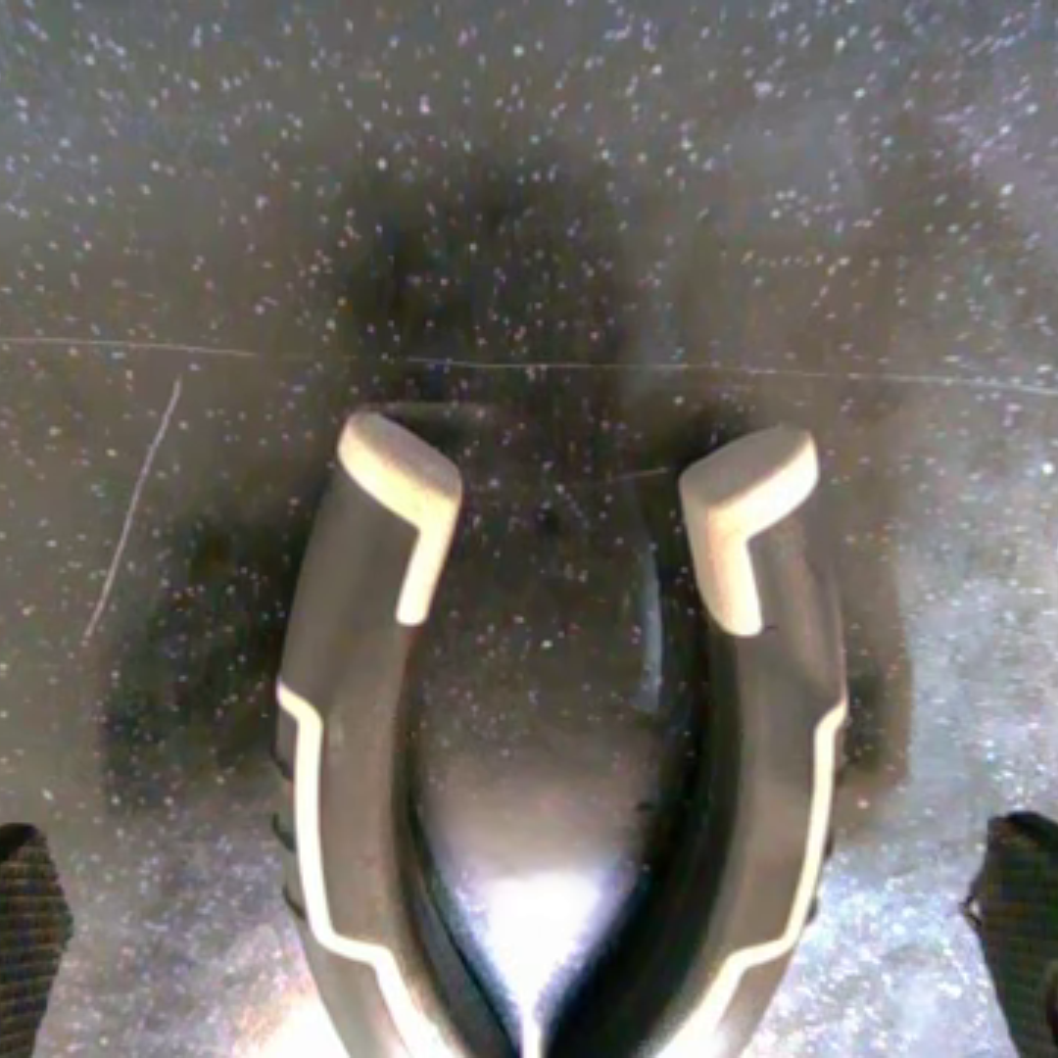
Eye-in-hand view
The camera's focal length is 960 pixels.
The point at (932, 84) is 0 centimeters above the counter.
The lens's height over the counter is 10 centimeters.
